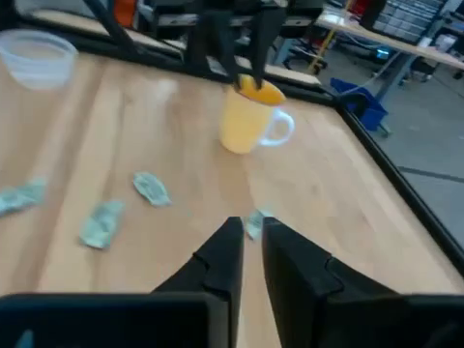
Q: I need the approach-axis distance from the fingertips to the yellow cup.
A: Approx. 14.0 in
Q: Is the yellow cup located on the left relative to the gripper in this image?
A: Nope
